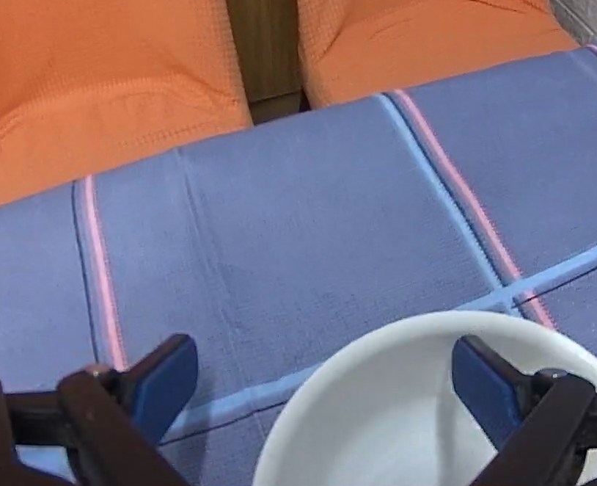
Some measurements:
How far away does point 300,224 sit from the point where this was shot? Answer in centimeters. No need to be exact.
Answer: approximately 22 centimeters
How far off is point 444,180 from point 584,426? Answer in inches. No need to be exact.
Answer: approximately 6 inches
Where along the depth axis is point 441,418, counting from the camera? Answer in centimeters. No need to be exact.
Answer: approximately 16 centimeters
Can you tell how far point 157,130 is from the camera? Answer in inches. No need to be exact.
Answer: approximately 22 inches
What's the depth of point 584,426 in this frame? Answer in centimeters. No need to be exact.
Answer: approximately 8 centimeters
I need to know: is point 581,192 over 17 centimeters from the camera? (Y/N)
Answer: Y
